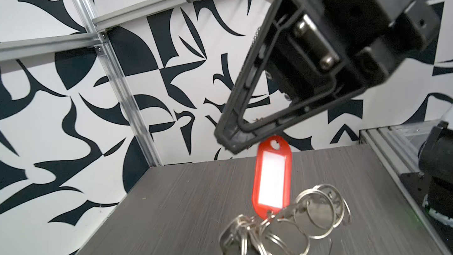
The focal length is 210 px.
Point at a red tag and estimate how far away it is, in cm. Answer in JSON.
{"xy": [272, 180], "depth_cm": 12.6}
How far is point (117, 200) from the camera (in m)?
0.649
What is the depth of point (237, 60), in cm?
61.2
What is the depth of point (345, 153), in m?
0.575
